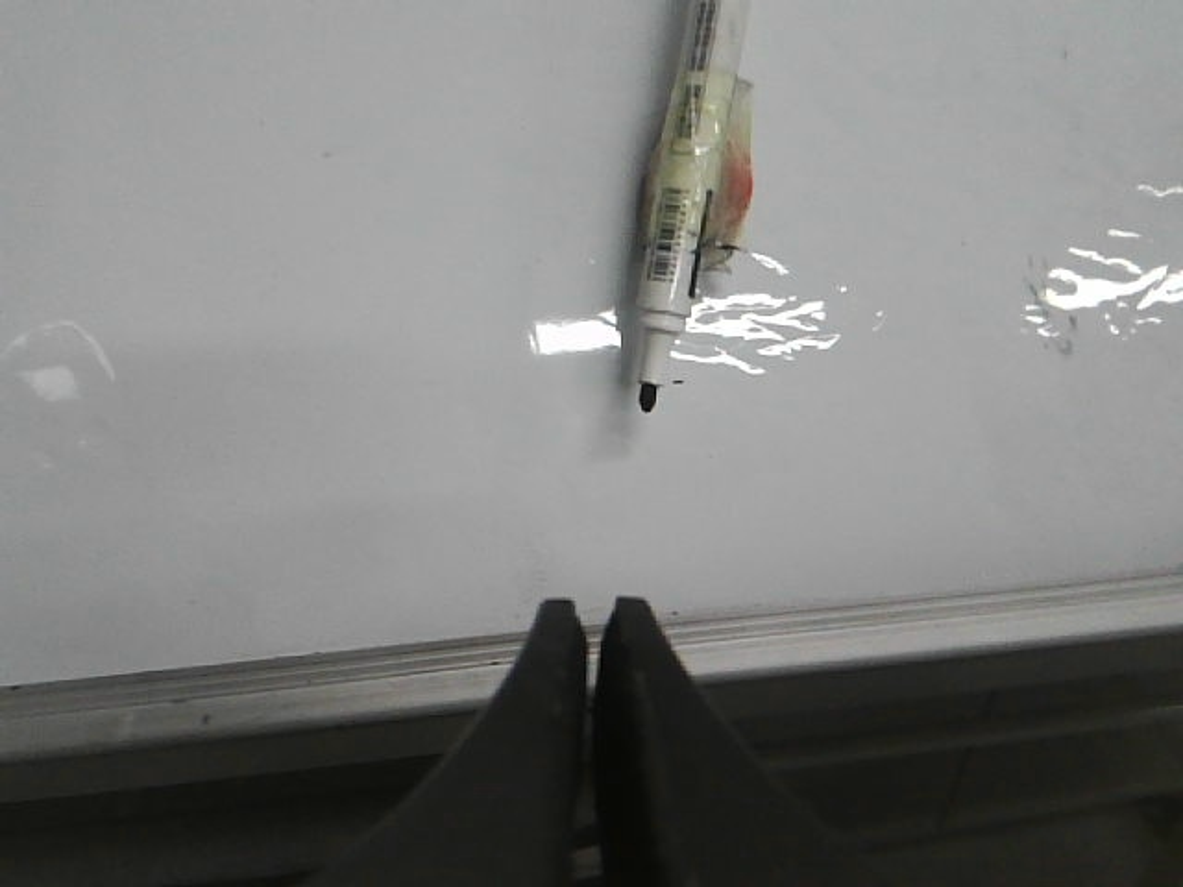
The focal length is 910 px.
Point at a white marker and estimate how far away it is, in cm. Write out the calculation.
Position in the image: (688, 157)
Endpoints: (650, 196), (710, 208)
Size in the image = √((710 − 650)² + (208 − 196)²) = 61 px
Physical size ≈ 1.6 cm
Distance = focal length × physical size ÷ size in the image = 910 × 1.6 ÷ 61 = 23.9 cm
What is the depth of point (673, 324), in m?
0.23
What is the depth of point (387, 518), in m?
0.25
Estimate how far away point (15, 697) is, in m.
0.23
